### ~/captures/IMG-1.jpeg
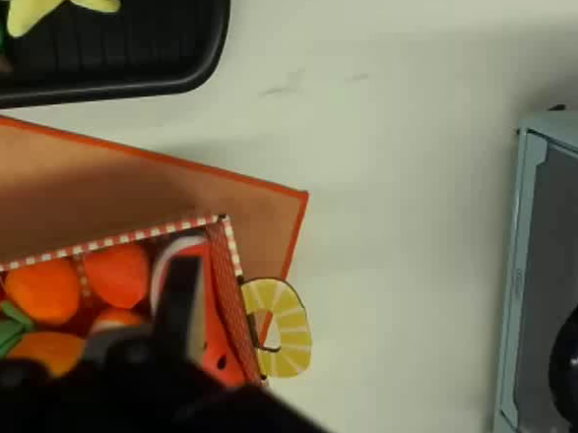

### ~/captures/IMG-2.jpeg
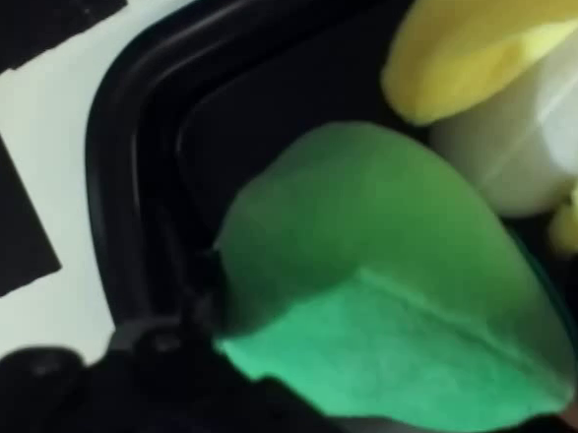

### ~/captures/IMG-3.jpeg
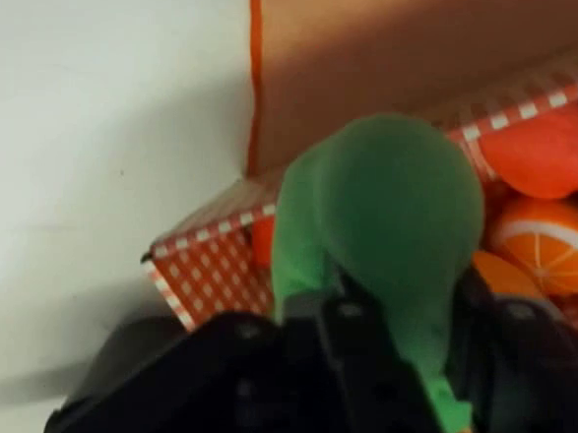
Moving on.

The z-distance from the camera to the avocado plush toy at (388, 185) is 0.153 metres.
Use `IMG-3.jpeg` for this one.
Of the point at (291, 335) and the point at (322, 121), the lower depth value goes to the point at (291, 335).
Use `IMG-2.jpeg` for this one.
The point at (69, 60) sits 0.204 metres from the camera.
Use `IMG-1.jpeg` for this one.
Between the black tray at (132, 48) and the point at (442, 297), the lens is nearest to the black tray at (132, 48).
